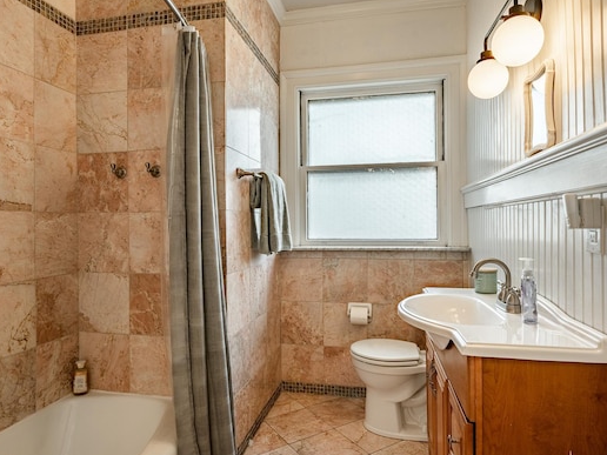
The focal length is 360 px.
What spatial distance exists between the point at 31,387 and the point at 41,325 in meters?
0.26

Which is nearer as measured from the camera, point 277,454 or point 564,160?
point 564,160

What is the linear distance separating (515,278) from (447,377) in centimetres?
62

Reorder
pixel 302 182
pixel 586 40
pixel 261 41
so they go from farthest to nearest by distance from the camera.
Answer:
1. pixel 302 182
2. pixel 261 41
3. pixel 586 40

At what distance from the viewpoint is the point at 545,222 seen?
127cm

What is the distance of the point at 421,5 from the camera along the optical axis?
247 cm

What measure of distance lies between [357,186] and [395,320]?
0.99 m

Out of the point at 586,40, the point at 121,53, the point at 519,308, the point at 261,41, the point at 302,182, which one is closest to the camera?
the point at 586,40

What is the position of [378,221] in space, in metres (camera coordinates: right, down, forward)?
(0.54, -0.04, 2.62)

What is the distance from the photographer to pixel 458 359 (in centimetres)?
104

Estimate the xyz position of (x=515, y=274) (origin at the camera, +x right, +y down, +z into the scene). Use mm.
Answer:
(918, 204, 1555)

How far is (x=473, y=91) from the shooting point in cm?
162

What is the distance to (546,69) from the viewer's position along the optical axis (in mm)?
1236

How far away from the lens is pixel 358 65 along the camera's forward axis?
2570 mm

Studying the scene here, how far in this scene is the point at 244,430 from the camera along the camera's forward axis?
1.90 m

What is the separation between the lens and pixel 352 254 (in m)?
2.51

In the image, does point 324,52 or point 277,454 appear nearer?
point 277,454

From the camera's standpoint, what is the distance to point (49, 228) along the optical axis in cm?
167

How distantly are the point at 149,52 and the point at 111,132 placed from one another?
430 mm

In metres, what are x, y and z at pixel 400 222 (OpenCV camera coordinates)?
(0.70, -0.03, 2.59)

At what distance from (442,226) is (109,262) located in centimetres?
207

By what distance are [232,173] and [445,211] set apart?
152 cm

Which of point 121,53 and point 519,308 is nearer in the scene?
point 519,308
